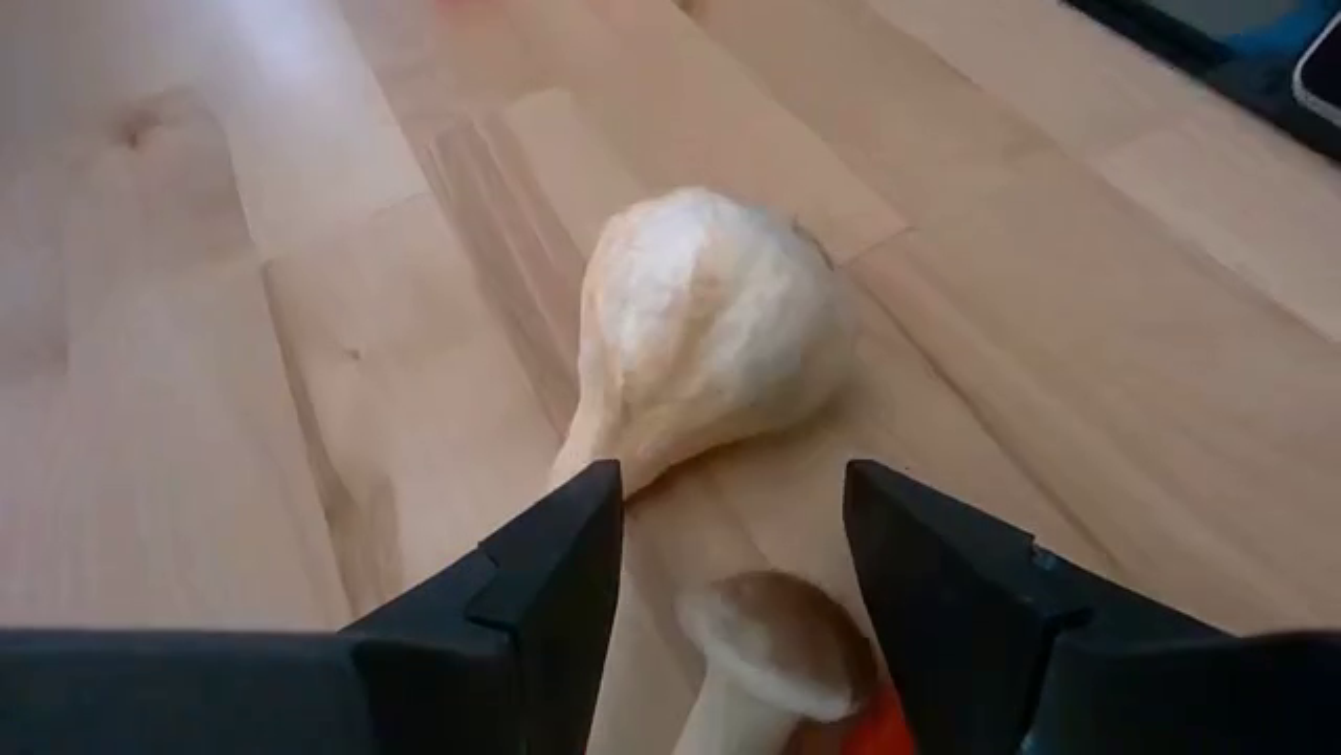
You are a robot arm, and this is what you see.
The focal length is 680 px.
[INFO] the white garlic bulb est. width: 1.9 in
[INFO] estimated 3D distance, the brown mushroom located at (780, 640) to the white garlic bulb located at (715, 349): 1.8 in
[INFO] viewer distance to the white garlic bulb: 4.4 in
